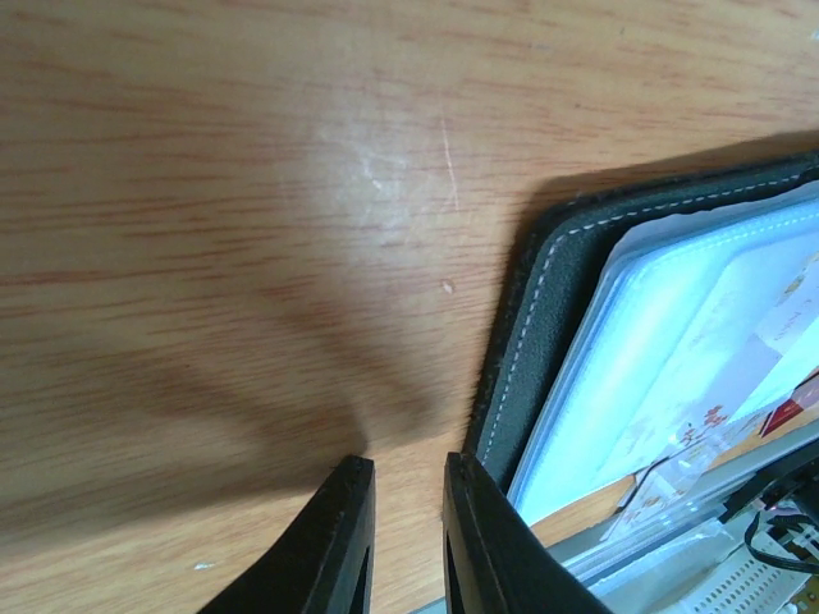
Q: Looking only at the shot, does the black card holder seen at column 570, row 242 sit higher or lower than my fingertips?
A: Higher.
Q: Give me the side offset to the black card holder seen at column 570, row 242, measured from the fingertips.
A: Right: 23 millimeters.
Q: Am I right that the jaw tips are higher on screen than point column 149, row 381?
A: No.
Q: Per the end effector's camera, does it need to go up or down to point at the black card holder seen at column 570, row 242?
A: Up.
